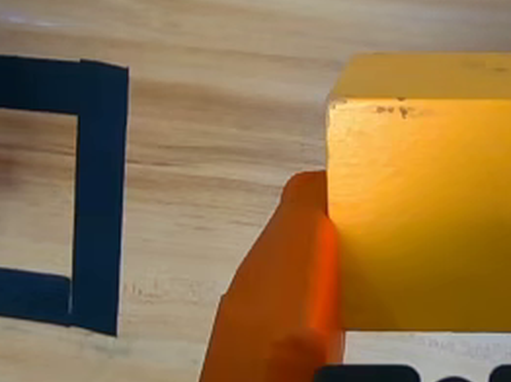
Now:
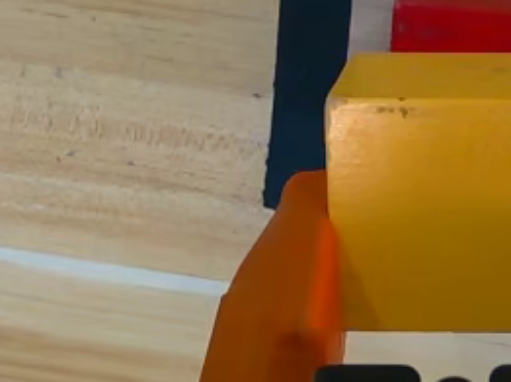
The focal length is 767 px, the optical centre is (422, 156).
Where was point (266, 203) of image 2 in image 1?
out of view
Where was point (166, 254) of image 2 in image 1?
out of view
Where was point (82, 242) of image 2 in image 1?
out of view
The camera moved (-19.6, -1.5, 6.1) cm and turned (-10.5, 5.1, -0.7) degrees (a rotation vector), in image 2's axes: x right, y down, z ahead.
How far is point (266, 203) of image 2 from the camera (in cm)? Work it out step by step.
In image 1: out of view, so can't triangulate
Depth ~ 22.7 cm
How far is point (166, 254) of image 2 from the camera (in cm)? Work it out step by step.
In image 1: out of view, so can't triangulate
Depth ~ 23.5 cm
